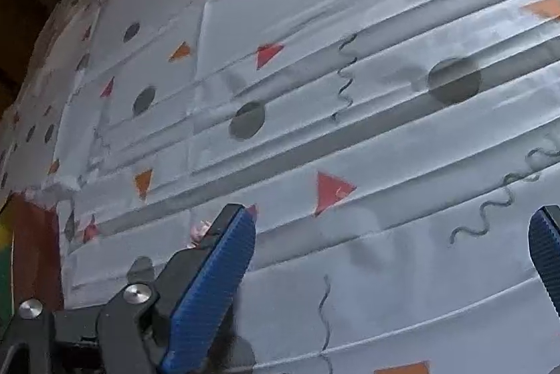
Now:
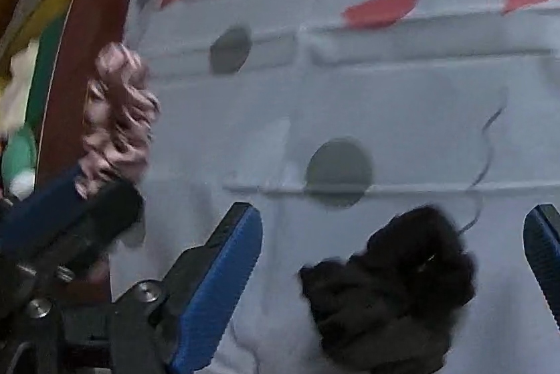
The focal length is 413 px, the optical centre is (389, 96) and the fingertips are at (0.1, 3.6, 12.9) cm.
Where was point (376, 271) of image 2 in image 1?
out of view
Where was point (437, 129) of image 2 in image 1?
[289, 316]
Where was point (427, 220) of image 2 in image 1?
out of view
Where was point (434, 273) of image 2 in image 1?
out of view
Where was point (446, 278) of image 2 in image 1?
out of view
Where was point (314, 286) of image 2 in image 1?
out of view
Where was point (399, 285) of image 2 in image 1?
out of view
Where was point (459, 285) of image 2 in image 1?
out of view
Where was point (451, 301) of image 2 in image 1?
out of view
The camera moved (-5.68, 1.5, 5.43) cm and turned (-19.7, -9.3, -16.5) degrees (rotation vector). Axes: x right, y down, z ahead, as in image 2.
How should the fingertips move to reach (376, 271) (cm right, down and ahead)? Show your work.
In image 1: out of view, so can't triangulate
Depth ≈ 11.8 cm
Right of the camera ≈ -0.4 cm
Down from the camera ≈ 5.3 cm
Offset = (right, down, depth) - fingertips = (-0.4, 5.3, 11.8) - (0.1, 3.6, 12.9) = (-0.5, 1.7, -1.1) cm
Between the fingers? maybe
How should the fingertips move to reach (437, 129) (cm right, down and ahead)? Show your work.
In image 1: (289, 316)
Lens distortion: too large to triangulate
Depth ≈ 15.9 cm
Right of the camera = (x - centre x) * depth / focal length = (437 - 389) * 15.9 / 413 = 1.8 cm
Down from the camera = (y - centre y) * depth / focal length = (129 - 96) * 15.9 / 413 = 1.3 cm
Offset = (right, down, depth) - fingertips = (1.8, 1.3, 15.9) - (0.1, 3.6, 12.9) = (1.7, -2.3, 3.0) cm
Between the fingers? no
